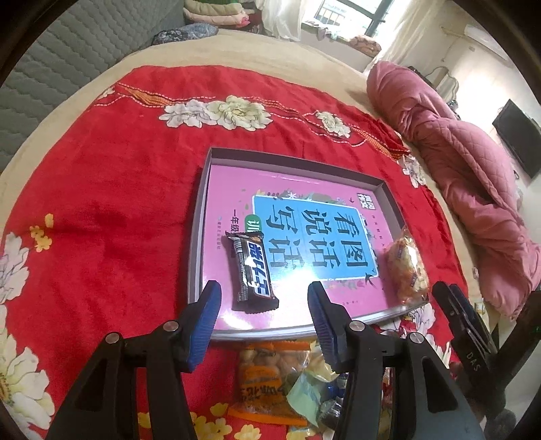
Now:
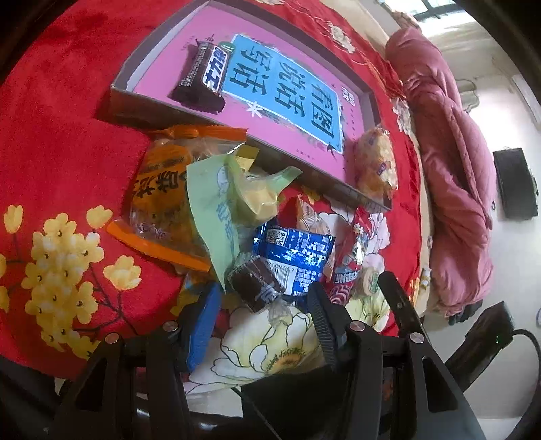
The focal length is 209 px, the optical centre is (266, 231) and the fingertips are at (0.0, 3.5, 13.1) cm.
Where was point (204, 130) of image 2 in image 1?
[277, 345]
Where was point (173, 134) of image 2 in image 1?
[253, 349]
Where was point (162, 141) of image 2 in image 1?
[247, 354]
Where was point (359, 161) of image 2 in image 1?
[394, 274]
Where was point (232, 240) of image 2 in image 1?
[316, 397]
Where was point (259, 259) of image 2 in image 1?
[335, 405]
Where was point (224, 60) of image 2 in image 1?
[261, 254]
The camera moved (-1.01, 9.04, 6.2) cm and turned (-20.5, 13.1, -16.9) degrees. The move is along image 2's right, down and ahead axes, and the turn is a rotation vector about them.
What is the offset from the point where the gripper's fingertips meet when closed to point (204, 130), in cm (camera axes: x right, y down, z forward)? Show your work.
In image 1: (277, 345)
Lens distortion: too large to triangulate
Depth by eye ~ 11.2 cm
Right of the camera ~ -3.7 cm
Down from the camera ~ -6.1 cm
From the fingertips = (right, down, depth) - fingertips = (-3.7, -6.1, 11.2) - (0.0, 3.5, 13.1) = (-3.7, -9.6, -1.9) cm
Between the fingers? no
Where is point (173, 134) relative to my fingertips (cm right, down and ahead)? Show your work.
In image 1: (253, 349)
Lens distortion: too large to triangulate
Depth by eye ~ 11.4 cm
Right of the camera ~ -6.0 cm
Down from the camera ~ -6.2 cm
From the fingertips = (right, down, depth) - fingertips = (-6.0, -6.2, 11.4) - (0.0, 3.5, 13.1) = (-6.0, -9.7, -1.7) cm
Between the fingers? no
